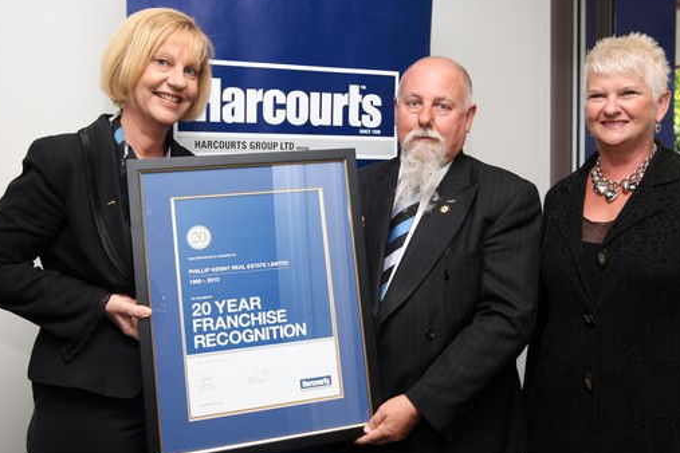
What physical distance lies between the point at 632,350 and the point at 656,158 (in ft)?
1.76

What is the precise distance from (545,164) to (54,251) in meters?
2.38

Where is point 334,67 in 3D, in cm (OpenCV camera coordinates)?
(-2, -59, 260)

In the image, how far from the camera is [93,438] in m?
1.73

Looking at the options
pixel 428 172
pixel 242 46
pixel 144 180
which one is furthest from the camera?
pixel 242 46

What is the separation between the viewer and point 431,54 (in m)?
3.12

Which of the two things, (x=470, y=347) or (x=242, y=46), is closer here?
(x=470, y=347)

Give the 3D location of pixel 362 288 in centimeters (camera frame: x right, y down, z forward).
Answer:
(6, 16, 180)

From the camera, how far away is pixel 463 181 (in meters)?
1.97

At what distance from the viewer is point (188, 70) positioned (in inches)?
74.6

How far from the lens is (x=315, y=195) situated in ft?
5.94

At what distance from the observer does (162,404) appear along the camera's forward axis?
164 centimetres

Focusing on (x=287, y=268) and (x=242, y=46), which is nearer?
(x=287, y=268)

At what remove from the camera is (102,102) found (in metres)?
2.59

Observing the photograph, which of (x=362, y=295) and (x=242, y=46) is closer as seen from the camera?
(x=362, y=295)

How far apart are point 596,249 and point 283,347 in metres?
0.89

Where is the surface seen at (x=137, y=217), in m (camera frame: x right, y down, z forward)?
(-0.47, -0.02, 1.66)

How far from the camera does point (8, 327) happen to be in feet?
8.31

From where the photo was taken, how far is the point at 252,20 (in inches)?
97.2

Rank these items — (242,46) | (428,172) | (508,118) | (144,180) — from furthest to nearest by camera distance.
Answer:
(508,118), (242,46), (428,172), (144,180)

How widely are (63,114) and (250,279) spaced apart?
123cm

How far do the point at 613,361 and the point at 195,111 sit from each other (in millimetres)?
1336

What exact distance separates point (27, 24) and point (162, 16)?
90 centimetres
